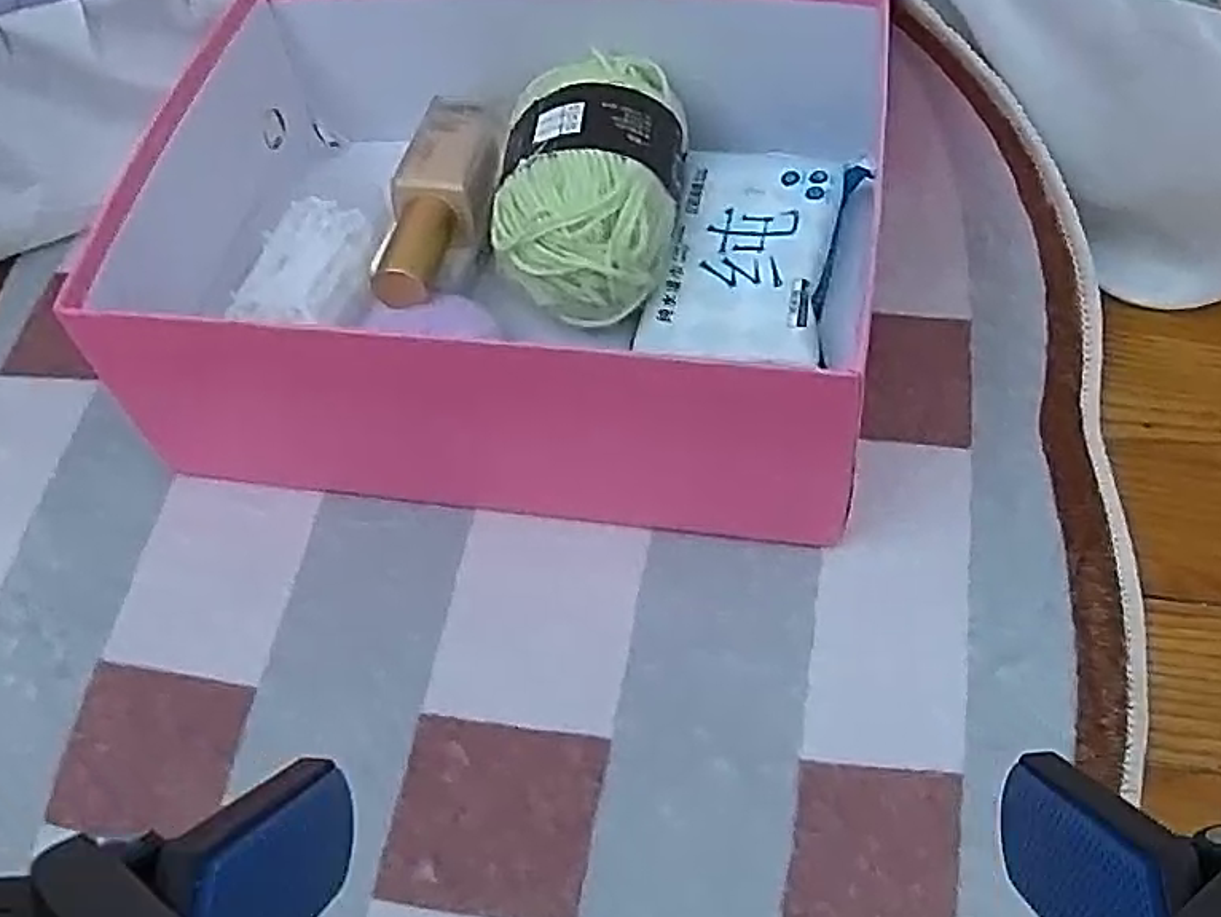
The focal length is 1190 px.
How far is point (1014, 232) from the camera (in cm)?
48.9
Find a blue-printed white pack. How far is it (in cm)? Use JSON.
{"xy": [753, 247], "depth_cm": 48.5}
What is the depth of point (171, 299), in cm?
45.7
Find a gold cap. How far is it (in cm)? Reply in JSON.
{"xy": [426, 225], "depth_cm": 47.0}
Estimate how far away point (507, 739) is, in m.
0.404
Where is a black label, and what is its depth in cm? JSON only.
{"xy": [576, 118], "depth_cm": 45.9}
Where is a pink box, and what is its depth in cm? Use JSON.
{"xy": [310, 90], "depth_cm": 54.2}
